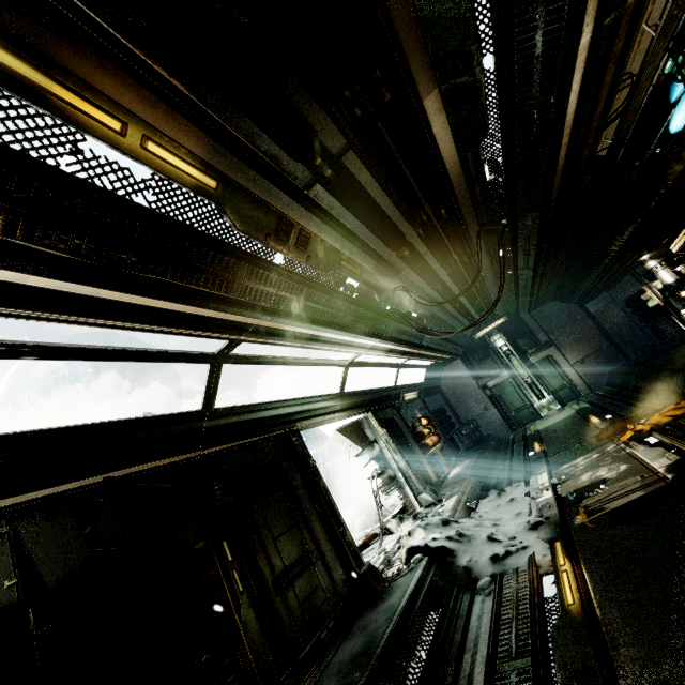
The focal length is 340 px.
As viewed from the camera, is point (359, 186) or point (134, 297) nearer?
point (134, 297)

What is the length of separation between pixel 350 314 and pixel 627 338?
547 inches

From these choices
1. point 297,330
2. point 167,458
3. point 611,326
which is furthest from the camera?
point 611,326

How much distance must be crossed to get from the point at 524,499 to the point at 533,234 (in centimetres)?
511

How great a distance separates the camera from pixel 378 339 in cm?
703

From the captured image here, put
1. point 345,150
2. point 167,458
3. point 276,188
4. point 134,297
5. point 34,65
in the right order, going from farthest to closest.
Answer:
point 167,458, point 345,150, point 276,188, point 134,297, point 34,65

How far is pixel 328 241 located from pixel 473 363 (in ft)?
45.0

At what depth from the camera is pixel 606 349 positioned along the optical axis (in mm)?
14000

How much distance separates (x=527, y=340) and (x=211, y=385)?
48.9ft

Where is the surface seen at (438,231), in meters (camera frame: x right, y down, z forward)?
(1.70, -1.97, 6.08)

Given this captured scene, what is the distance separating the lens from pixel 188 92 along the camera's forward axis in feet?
8.13

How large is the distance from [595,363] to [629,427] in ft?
27.6

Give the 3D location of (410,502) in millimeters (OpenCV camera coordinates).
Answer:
(1758, 4139, 8859)

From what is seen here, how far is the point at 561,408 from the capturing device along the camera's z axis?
1388cm

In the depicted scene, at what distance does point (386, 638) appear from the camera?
147 inches

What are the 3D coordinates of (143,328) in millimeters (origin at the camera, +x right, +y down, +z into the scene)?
(-1768, -129, 3051)

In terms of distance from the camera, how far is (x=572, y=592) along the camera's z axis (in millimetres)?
3500

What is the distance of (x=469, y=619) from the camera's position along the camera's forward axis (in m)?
4.09

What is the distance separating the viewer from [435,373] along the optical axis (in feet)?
50.1

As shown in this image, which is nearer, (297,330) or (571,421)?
(297,330)

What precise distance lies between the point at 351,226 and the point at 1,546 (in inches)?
185

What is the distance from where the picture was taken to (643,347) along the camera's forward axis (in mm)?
11930

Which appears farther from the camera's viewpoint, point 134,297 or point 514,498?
point 514,498
